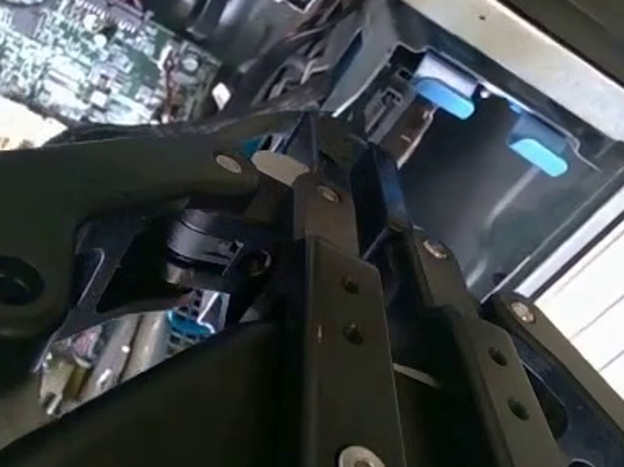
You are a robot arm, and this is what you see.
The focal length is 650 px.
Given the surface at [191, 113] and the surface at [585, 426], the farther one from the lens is the surface at [191, 113].
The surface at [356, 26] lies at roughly 19.6 centimeters from the camera.
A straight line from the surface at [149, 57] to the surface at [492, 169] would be 16.6 centimeters long.
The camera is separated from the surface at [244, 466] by 6.9 centimeters.
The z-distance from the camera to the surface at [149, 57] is 29.5 centimeters.
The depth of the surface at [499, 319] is 11.4 centimeters.
